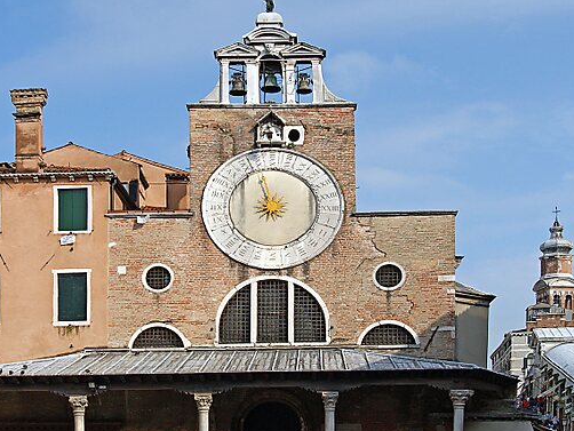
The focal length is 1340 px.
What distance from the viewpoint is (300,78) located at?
117 feet

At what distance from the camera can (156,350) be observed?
3424 cm

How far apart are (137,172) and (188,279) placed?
9454mm

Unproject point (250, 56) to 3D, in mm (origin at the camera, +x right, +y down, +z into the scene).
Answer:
(-959, -4229, 35603)

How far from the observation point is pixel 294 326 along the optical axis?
34275 millimetres

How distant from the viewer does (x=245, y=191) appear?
35.0 metres

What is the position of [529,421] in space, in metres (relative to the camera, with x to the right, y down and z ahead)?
(6.10, 5.17, 33.85)

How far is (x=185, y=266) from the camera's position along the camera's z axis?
34599mm

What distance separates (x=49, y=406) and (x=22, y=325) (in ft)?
7.27

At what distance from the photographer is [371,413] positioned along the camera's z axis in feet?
110

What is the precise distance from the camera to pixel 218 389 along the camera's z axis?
31.3 meters

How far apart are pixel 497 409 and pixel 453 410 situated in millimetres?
2150

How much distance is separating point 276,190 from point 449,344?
600 cm

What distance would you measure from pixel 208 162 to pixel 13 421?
8342 millimetres

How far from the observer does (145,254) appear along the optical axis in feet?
114

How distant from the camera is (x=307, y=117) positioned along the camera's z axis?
35.2m

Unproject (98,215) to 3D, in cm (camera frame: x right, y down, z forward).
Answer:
(-491, 0, 3484)

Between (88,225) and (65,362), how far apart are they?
394 centimetres
